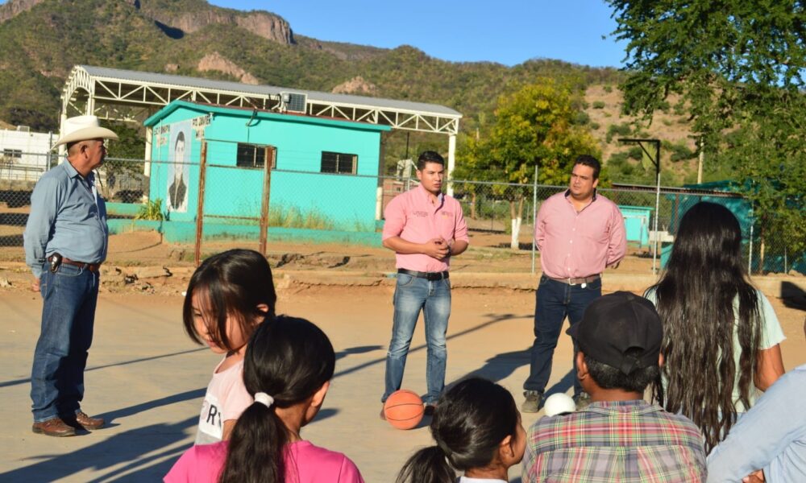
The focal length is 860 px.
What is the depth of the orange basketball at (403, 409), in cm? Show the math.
Endpoints: (382, 409), (424, 409)
True span ~ 31.1 cm
Apparent span = 424 - 382 = 42 px
Depth = focal length * true span / apparent span = 860 * 31.1 / 42 = 636.8 cm
